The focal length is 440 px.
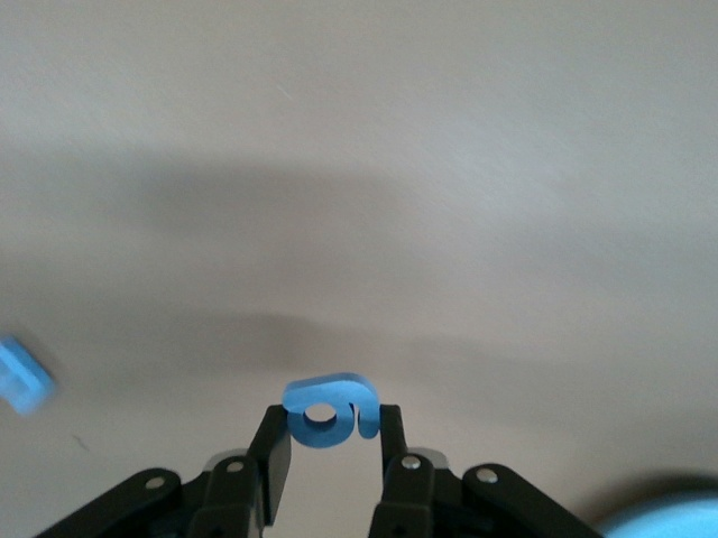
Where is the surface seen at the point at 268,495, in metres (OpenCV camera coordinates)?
(-0.027, 0.065, 0.123)

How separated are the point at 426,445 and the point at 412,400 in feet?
0.098

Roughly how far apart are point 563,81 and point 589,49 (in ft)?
0.059

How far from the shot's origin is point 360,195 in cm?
22.2

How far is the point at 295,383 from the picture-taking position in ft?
0.501

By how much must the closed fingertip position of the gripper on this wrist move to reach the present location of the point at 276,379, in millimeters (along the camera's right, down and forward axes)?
(-37, 1, 80)

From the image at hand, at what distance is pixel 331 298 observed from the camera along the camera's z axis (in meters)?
0.234

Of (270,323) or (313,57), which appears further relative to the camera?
(270,323)

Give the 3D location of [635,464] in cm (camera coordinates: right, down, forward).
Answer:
(16.0, 11.4, 25.2)

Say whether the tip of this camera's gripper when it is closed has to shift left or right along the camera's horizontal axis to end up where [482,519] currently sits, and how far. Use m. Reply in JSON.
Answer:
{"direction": "right", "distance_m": 0.039}

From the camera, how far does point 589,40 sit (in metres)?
0.206

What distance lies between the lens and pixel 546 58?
207mm

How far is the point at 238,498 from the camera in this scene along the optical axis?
10.1 cm

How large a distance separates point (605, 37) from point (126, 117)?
0.237 metres

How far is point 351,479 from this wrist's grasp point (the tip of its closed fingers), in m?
0.112

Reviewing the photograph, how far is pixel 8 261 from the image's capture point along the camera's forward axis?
231mm

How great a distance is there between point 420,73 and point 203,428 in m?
0.226

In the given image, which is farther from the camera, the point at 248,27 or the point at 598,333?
the point at 598,333

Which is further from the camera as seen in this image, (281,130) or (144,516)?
(281,130)

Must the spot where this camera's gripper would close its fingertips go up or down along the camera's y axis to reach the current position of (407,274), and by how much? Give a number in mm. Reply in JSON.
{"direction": "up", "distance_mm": 58}

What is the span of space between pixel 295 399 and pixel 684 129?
22.5 cm

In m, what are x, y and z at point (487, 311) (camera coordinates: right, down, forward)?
(0.068, 0.022, 0.234)

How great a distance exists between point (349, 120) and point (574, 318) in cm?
15.9

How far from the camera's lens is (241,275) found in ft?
0.759

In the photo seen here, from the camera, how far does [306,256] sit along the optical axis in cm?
22.9
